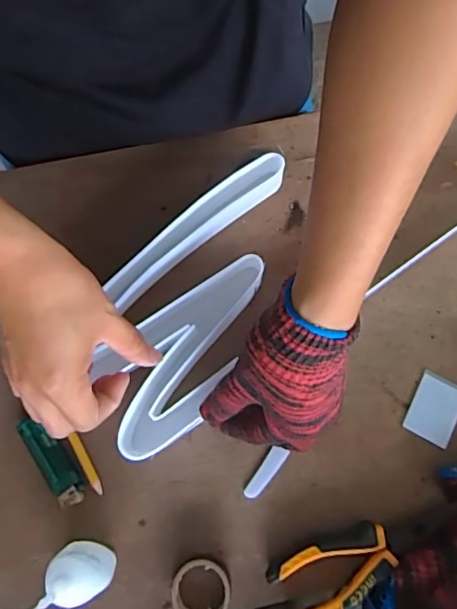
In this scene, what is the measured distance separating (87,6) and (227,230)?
0.820ft

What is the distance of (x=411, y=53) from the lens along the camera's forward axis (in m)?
0.248

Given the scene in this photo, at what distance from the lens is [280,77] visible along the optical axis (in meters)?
0.459

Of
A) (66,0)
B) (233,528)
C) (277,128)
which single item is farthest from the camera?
(277,128)

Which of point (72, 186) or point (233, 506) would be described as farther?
point (72, 186)

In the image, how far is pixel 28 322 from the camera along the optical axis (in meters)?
0.342

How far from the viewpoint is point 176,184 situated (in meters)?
0.506

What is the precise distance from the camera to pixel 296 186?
50.1 cm

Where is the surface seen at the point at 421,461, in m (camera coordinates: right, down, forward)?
(0.163, 0.129, 0.449)

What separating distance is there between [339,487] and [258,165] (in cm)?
28.7

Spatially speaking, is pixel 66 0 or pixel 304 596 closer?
pixel 66 0

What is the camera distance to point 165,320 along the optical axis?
43.7 centimetres

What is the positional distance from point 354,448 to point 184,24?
0.366 meters

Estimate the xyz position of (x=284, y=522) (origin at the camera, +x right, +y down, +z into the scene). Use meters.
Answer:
(0.046, 0.173, 0.441)

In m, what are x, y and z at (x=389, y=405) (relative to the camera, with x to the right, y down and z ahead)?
(0.140, 0.085, 0.458)

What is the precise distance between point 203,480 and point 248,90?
34.5 centimetres

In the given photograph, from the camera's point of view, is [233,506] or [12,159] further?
[12,159]

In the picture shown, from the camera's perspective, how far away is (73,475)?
17.65 inches

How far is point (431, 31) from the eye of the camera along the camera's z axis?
239 mm

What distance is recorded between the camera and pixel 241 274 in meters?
0.446

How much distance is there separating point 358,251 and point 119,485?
28.6 centimetres

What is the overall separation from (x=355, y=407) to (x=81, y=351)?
9.46 inches

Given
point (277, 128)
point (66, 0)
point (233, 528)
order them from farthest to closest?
point (277, 128) > point (233, 528) > point (66, 0)
